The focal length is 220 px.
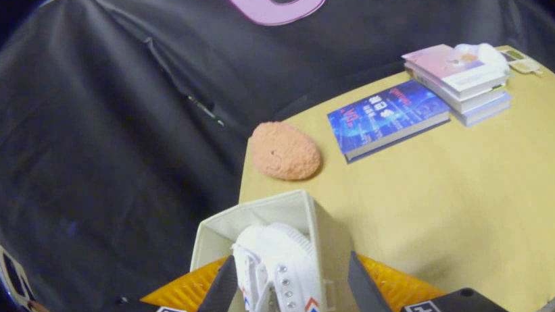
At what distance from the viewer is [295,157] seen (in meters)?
0.461

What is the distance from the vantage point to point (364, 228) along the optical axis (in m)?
0.348

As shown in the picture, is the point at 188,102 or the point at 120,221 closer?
the point at 120,221

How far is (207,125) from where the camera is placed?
78.7 cm

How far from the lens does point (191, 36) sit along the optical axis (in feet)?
1.992

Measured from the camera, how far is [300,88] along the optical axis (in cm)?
78.1

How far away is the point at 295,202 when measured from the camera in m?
0.271

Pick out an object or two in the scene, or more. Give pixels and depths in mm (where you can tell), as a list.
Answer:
- table (464,209): 258 mm
- white shoe (278,283)
- open storage box (336,304): 172 mm
- blue book (387,118): 444 mm

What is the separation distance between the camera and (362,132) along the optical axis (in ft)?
1.504

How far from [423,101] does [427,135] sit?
9.7 centimetres

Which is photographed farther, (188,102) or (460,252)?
(188,102)

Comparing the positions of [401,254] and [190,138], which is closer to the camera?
[401,254]

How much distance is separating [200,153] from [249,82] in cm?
33.4

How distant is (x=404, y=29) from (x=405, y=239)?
75.5 cm

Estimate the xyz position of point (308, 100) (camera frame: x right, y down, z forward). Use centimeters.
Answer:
(11.4, -24.3, 81.0)

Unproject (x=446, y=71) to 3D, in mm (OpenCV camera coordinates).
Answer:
(374, -237, 360)

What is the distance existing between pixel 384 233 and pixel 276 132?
335 mm

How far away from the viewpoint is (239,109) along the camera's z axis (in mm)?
813
